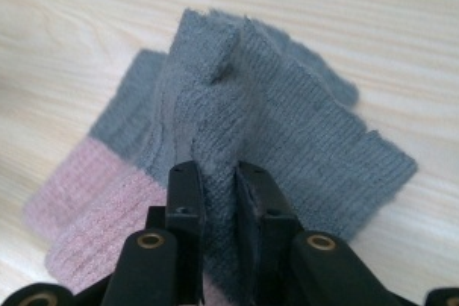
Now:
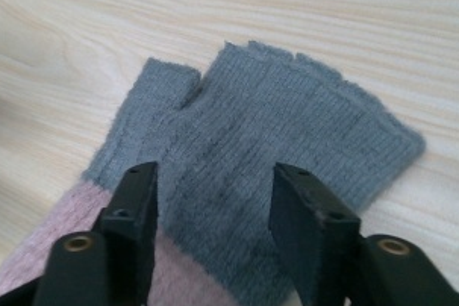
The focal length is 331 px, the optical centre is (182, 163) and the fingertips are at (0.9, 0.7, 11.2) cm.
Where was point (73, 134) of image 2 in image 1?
[60, 99]
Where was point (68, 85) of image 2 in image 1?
[52, 56]
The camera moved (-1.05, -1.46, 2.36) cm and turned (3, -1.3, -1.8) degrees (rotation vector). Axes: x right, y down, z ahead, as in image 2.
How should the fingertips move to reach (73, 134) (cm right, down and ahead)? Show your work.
Same point in image 1: (60, 99)
Lens distortion: small
With the camera's turn undone = (60, 99) rotated by (-3, 1.3, 1.8) degrees = (71, 114)
Disparity in y = 114 - 134 = -20 px
Pixels from centre = 114 - 163 = -49 px
Depth = (focal length * move down - pixels from centre * move ahead) / disparity = (331 * (-1.46) - (-49) * 2.36) / (-20) = (-483.26 - (-115.64)) / (-20) = -367.62 / (-20) = 18.4 cm
Right of the camera = (x - centre x) * depth / focal length = (73 - 182) * 18.4 / 331 = -6.1 cm
Down from the camera = (y - centre y) * depth / focal length = (134 - 163) * 18.4 / 331 = -1.6 cm
From the fingertips = (right, down, depth) - fingertips = (-6.1, -1.6, 18.4) - (0.9, 0.7, 11.2) = (-7.0, -2.3, 7.2) cm
Would the fingertips close on that exact spot? no
